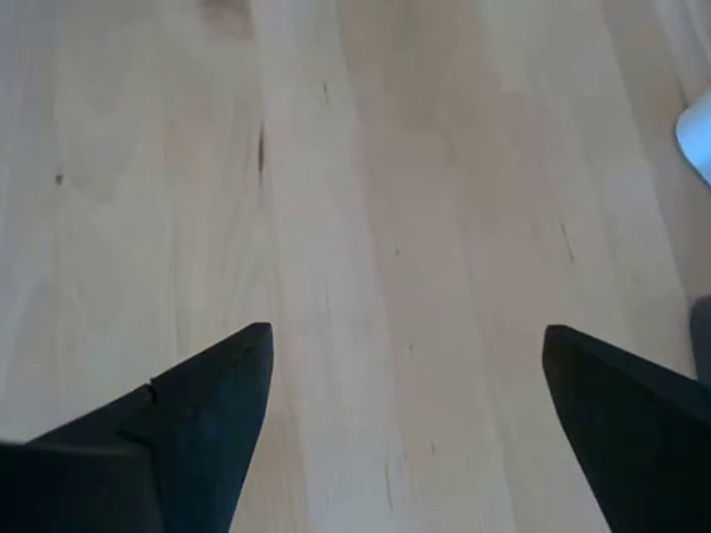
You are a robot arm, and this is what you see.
- What's the range from the camera to the surface at 94,289 in metres?
- Around 0.205 meters.
- The surface at 203,79 is how far from the camera in metres?
- The depth is 0.240 meters.
- Give me the difference in range between the surface at 519,21 and the surface at 529,369, the first being farther. (in metres)
- Around 0.057 meters, I think.
- camera to the surface at 179,464 longer than camera to the surface at 369,160? (yes/no)
- no
- How far is it from the surface at 179,464 over to the surface at 529,369 in metres?
- roughly 0.213 meters
- What's the length of the vector from the surface at 28,308 to the surface at 519,21 in metres?
- My estimate is 0.312 meters.
